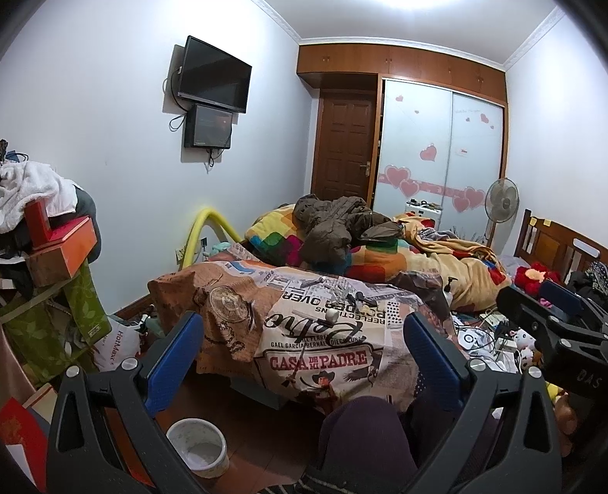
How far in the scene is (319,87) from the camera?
283.3 centimetres

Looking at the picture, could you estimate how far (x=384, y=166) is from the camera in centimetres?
238.4

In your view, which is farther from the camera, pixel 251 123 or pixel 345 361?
pixel 251 123

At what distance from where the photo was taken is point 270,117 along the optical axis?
2136 mm

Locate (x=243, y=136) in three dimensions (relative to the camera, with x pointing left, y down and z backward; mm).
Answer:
(518, -946, -1836)

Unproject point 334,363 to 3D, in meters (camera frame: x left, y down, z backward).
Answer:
(-0.078, 0.302, -0.561)

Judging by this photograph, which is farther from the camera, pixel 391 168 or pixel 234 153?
pixel 391 168

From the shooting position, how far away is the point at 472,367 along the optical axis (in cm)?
6.4

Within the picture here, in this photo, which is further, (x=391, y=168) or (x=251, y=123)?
(x=391, y=168)

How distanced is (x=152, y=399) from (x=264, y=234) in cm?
117.3

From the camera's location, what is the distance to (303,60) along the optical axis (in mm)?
2266

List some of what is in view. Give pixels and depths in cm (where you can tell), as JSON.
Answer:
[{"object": "brown jacket", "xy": [334, 225], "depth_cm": 95.8}, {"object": "printed blanket", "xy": [314, 356], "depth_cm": 57.8}, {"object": "white round bin", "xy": [197, 446]}, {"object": "small white crumpled scrap", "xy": [333, 314], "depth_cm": 62.2}]

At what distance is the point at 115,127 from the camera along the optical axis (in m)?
0.80

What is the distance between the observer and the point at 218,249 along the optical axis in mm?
1204

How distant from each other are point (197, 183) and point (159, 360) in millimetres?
1657

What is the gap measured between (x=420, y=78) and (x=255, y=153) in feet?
6.57

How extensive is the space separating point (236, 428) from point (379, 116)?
2797 mm

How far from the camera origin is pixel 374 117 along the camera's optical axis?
277.9 cm
